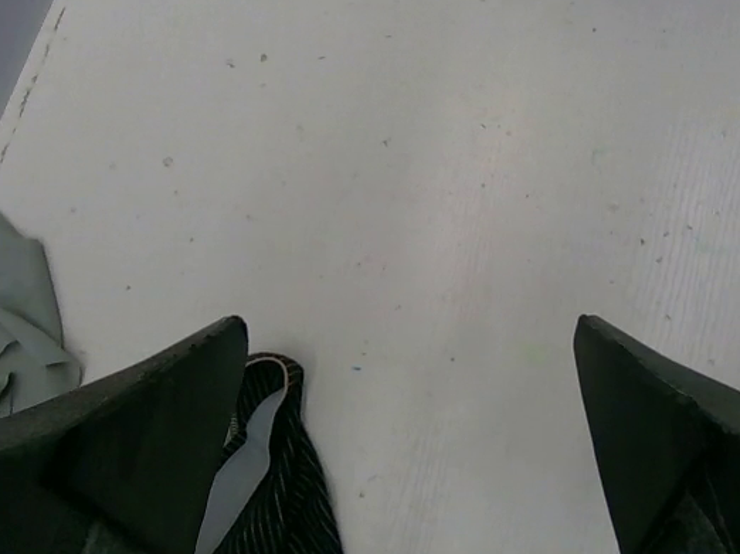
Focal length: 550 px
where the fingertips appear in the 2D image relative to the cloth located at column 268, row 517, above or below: above
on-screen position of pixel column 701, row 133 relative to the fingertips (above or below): above
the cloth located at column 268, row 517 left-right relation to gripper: left
